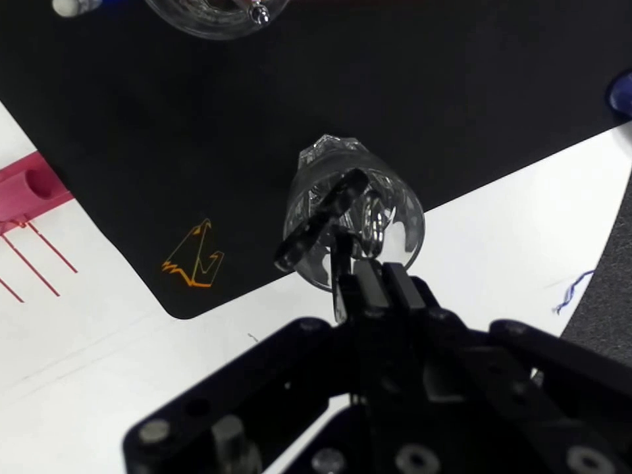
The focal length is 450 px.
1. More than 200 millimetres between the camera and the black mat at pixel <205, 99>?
Yes
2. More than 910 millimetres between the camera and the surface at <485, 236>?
No
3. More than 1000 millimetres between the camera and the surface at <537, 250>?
No
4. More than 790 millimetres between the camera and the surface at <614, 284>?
Yes
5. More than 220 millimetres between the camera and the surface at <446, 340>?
No
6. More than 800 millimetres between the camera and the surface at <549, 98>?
No
